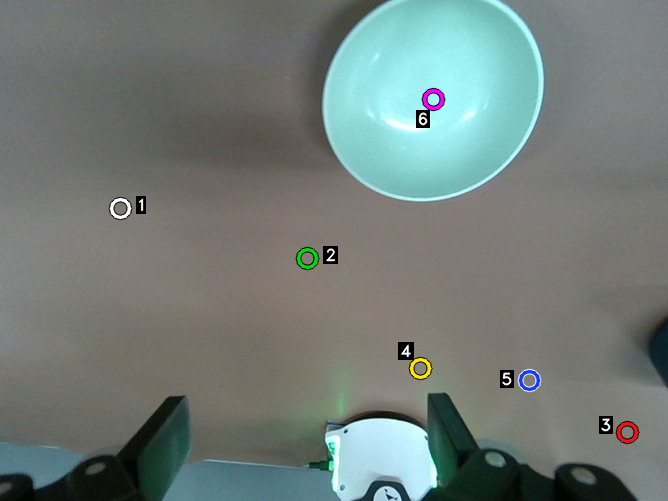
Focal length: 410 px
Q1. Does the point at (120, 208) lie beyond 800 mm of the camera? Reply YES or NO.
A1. NO

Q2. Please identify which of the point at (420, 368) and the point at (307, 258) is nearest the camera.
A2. Looks like the point at (307, 258).

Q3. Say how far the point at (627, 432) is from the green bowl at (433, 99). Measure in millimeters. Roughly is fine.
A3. It's about 582 mm.

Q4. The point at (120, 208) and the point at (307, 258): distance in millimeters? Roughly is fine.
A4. Estimated: 188 mm.

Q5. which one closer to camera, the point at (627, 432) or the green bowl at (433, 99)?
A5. The green bowl at (433, 99), I think.

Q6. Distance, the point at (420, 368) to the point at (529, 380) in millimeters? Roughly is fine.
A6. Somewhere around 141 mm.

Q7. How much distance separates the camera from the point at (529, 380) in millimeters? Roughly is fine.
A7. It's 515 mm away.

